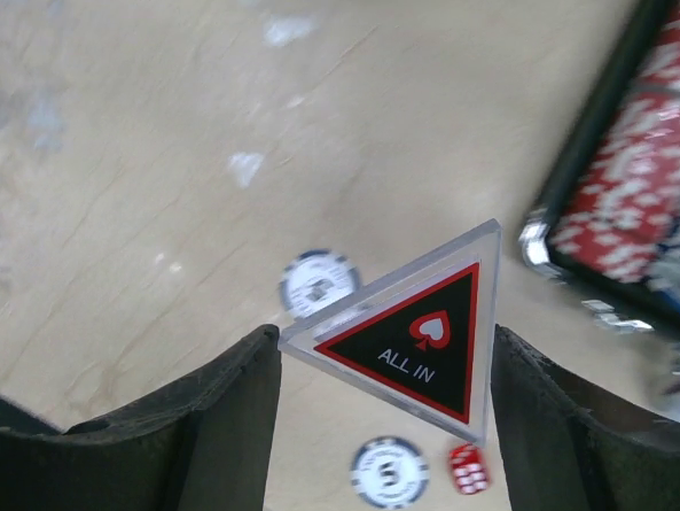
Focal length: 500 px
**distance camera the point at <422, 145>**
24.1cm.

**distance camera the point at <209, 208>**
26.3cm.

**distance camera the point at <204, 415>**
8.5cm.

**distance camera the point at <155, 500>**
6.8cm.

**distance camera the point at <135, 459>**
6.4cm.

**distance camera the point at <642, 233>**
18.5cm.

